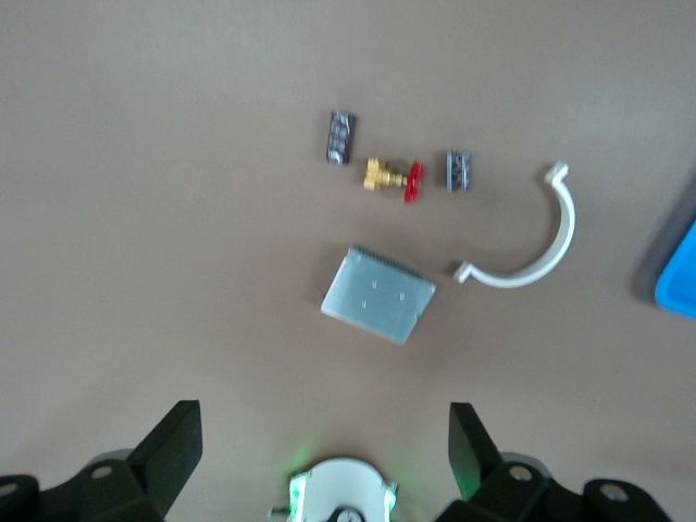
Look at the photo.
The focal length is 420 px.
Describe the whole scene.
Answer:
Several small parts lie on a plain greyish-brown surface, including two dark cylinders, a brass valve with a red handle, a flat silvery-blue piece and a curved white handle. Part of a blue object shows at the right edge. Black gripper fingers and a white device with green lights are at the bottom.
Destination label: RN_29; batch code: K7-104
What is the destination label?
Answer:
The destination label is RN_29.
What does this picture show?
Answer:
It shows a robot gripper's view of a few small hardware parts spread out on a plain greyish-brown surface.
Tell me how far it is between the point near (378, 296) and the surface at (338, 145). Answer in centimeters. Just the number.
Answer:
20.7
